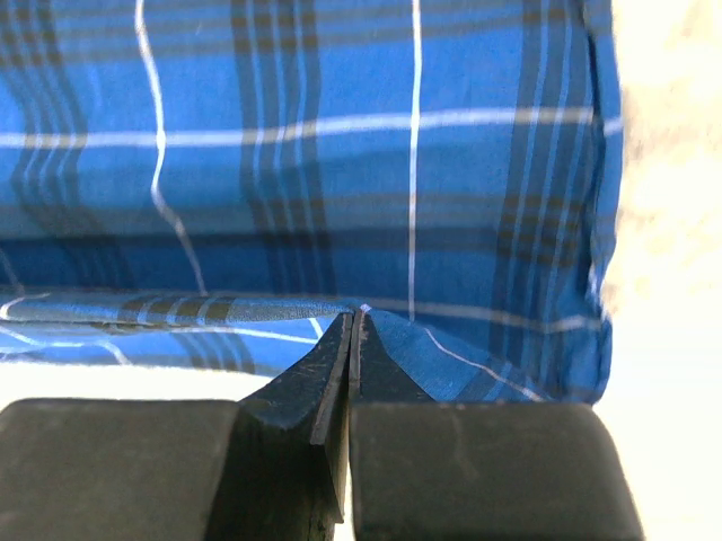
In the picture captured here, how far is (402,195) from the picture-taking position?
0.215 meters

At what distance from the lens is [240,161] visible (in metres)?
0.210

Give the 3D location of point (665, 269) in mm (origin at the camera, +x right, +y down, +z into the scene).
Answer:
(157, 1, 234)

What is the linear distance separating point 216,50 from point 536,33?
0.139 metres

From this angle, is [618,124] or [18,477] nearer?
[18,477]

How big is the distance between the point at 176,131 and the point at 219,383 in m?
0.147

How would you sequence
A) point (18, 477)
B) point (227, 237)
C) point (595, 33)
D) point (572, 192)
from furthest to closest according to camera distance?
point (227, 237), point (572, 192), point (595, 33), point (18, 477)

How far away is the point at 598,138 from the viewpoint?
19.8 centimetres

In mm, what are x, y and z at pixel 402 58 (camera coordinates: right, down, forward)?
(14, -92, 192)

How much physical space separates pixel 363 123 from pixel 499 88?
61 mm

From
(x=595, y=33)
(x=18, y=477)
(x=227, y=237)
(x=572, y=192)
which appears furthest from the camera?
(x=227, y=237)

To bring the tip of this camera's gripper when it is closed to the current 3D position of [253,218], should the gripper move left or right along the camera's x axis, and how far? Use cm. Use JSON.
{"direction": "left", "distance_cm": 5.5}

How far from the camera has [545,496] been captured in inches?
1.16

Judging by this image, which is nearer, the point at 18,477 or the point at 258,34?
the point at 18,477

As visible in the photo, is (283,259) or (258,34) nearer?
(258,34)

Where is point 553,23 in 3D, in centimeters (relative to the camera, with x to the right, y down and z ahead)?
(7.5, -10.0, 18.0)

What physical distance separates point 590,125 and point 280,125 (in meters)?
0.140

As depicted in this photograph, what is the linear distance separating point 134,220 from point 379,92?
0.145m

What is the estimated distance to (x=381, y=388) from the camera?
0.275 ft

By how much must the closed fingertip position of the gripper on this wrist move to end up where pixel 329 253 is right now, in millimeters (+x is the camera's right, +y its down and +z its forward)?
(-16, -27, 88)

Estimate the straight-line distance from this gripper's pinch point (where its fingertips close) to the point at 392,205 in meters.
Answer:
0.087

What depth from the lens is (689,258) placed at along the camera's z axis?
0.230m

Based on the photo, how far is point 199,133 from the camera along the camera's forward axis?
0.212m

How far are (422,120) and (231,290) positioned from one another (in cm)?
14.2

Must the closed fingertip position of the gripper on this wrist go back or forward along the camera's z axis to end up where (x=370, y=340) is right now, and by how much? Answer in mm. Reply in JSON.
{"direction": "back", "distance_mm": 35}

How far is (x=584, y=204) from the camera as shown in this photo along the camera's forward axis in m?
0.211

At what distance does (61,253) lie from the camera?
0.838 ft
